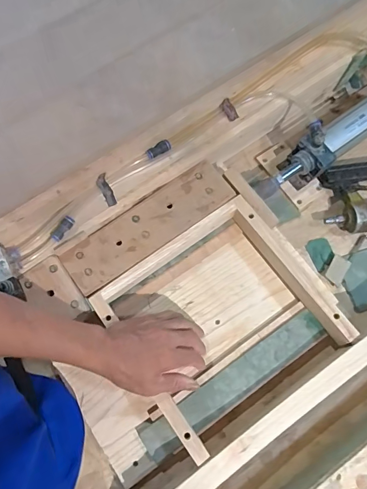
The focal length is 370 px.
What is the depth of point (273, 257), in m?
0.537
